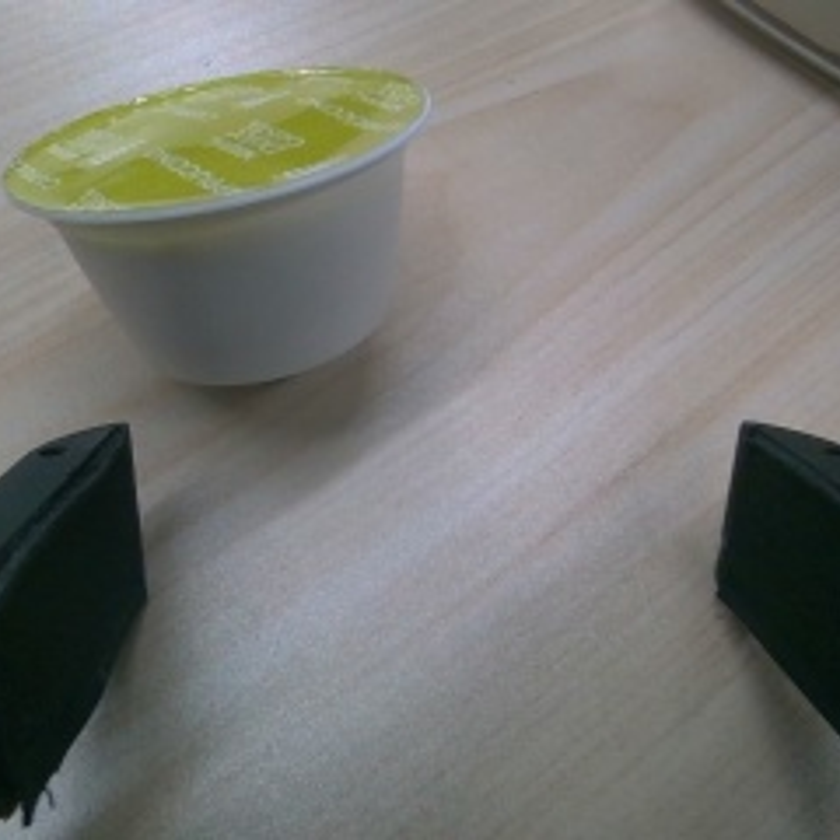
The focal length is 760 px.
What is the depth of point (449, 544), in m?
0.110
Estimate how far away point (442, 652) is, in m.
0.102
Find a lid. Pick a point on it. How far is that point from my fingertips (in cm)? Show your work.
Where the fingertips would meet: at (422, 470), depth ~ 11.4 cm
Lid: at (229, 141), depth ~ 8.9 cm
Ahead = object depth - fingertip depth = 8.9 - 11.4 = -2.5 cm
Right of the fingertips ~ -2.5 cm
Down from the fingertips ~ -4.0 cm
Straight-line distance = sqrt(ahead**2 + right**2 + down**2) = sqrt((-2.5)**2 + (-2.5)**2 + (-4.0)**2) = 5.3 cm
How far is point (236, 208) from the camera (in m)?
0.081
